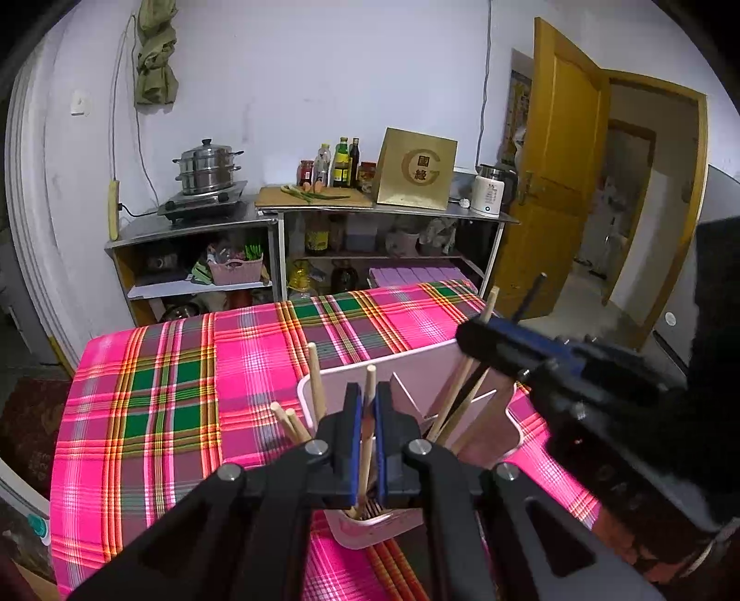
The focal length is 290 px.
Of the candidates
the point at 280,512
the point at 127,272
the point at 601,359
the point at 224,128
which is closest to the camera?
the point at 280,512

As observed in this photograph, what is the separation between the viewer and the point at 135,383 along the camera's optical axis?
11.48 inches

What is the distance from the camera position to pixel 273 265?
105.8cm

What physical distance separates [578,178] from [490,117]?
0.67 meters

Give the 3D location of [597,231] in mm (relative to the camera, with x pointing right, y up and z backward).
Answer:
(3029, 1124, -2677)

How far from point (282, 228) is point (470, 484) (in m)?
1.06

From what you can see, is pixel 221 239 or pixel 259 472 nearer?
pixel 259 472

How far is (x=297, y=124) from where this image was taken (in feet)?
3.65

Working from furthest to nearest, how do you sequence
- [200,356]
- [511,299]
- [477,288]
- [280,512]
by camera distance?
[511,299]
[477,288]
[200,356]
[280,512]

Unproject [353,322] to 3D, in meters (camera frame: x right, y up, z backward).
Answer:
(-0.020, -0.008, -0.457)

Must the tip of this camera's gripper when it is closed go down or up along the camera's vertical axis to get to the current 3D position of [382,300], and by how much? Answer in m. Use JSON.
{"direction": "up", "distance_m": 0.067}

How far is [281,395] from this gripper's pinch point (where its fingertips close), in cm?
22.6

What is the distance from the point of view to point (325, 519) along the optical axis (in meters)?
0.21

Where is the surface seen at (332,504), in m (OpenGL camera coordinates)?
(-0.009, -0.052, -0.067)

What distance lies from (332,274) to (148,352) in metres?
1.27

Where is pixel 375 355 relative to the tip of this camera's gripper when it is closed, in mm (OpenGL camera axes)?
(13, -18, -270)

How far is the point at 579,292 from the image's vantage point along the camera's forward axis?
7.852 ft

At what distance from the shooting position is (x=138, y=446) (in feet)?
0.73

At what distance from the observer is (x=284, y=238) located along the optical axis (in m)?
1.11

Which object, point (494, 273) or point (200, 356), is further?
point (494, 273)

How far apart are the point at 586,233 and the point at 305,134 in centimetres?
340.2

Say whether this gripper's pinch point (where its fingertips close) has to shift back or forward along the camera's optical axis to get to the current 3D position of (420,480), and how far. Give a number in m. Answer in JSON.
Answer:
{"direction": "back", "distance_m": 0.062}

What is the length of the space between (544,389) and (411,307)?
1.414 ft

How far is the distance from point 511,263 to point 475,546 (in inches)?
64.74

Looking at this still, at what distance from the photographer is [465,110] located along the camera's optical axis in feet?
4.01

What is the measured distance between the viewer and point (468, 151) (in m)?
1.39

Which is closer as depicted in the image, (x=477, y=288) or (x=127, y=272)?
(x=127, y=272)
